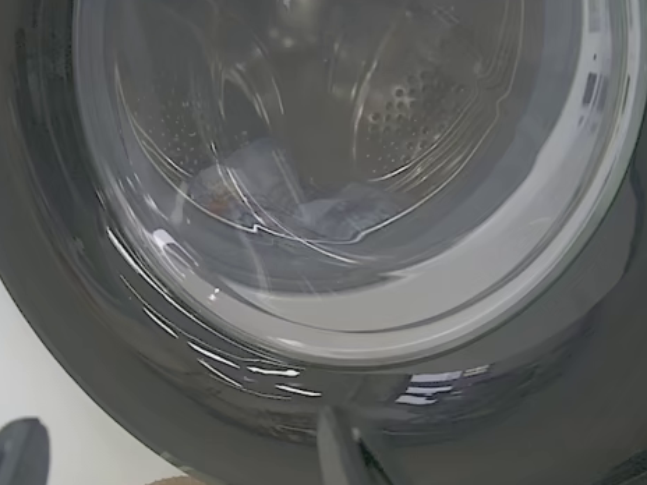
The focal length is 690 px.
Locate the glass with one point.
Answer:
(290, 202)

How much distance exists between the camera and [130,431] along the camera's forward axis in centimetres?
42.9

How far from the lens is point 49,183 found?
0.423 m

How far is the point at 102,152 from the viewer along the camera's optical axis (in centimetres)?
43.9

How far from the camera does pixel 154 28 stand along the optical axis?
0.428m

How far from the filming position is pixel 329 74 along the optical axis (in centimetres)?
45.1

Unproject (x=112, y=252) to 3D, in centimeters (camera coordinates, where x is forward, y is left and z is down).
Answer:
(44.5, 14.2, 0.7)

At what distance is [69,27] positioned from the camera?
1.333 feet

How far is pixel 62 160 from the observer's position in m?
0.426

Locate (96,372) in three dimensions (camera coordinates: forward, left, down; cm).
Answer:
(43.4, 15.1, 8.8)

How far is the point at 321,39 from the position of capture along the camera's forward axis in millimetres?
449
